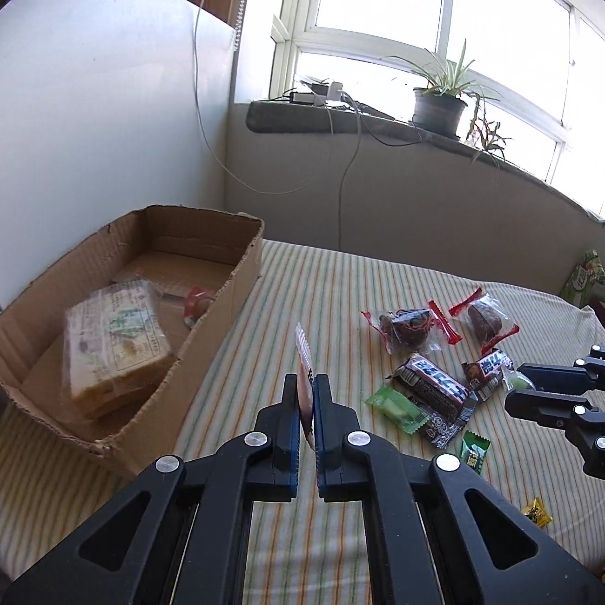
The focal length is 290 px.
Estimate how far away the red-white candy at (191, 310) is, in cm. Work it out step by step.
Real span ≈ 3.4 cm
Edges: (184, 323), (204, 290)
Span in the image = √((204 - 184)² + (323 - 290)²) = 39 px
Distance from the camera = focal length × real span / span in the image = 290 × 3.4 / 39 = 25.3 cm
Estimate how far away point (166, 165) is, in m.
0.373
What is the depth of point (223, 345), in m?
0.229
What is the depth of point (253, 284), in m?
0.292
